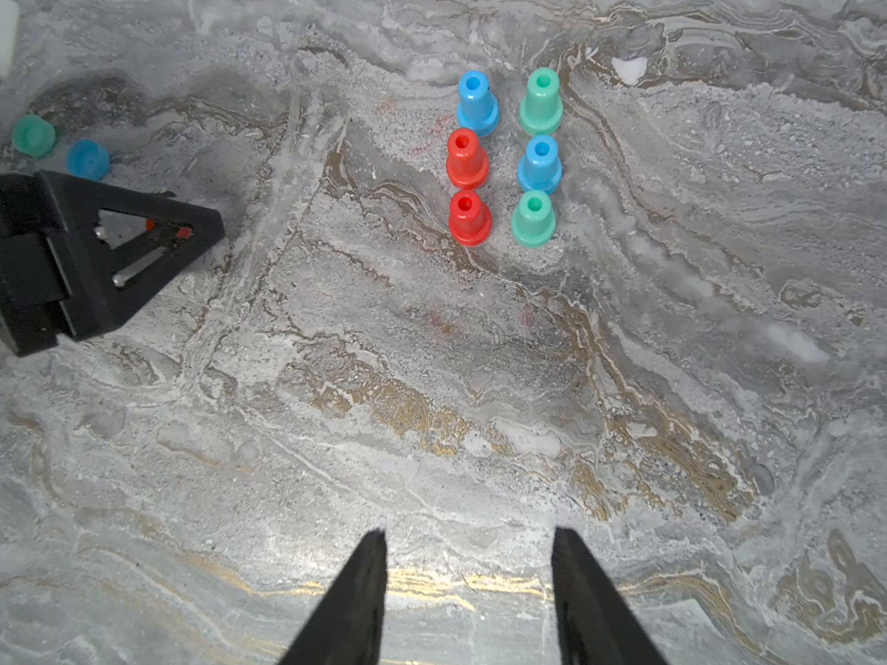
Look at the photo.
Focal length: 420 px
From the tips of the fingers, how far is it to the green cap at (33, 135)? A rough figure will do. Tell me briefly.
approx 406 mm
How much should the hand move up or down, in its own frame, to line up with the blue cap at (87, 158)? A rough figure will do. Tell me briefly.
Move the gripper 52 mm up.
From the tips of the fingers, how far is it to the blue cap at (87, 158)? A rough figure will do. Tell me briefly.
approx 362 mm
